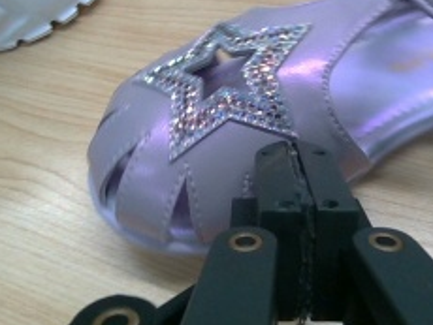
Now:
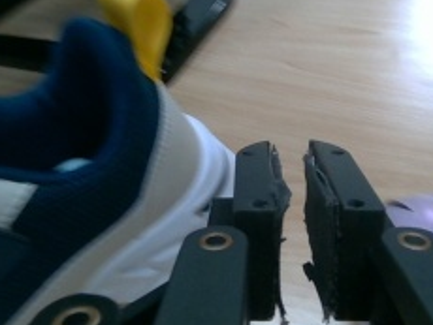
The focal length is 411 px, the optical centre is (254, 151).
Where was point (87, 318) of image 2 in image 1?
on the gripper
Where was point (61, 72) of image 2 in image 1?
out of view
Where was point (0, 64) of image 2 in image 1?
out of view
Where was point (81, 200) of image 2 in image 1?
out of view
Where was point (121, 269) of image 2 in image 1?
out of view
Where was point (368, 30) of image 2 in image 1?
out of view
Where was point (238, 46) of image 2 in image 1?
out of view
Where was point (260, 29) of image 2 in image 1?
out of view
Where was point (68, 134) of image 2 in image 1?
out of view
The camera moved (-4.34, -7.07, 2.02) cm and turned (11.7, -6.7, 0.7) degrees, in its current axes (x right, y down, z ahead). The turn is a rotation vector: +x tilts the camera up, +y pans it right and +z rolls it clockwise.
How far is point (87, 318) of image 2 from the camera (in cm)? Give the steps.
In image 1: it moves with the camera, so can't triangulate
Depth by eye: about 5.7 cm
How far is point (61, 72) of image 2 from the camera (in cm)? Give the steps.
In image 1: out of view, so can't triangulate
Depth by eye: about 15.8 cm
